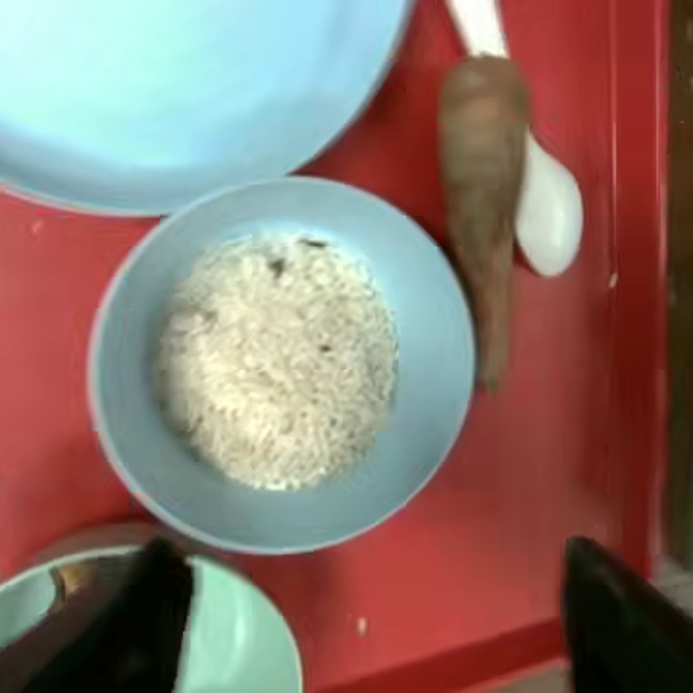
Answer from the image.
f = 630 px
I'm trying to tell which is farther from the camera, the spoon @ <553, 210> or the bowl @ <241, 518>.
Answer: the spoon
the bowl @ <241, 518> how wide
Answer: 12.0 centimetres
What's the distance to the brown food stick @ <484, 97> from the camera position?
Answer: 21.0 centimetres
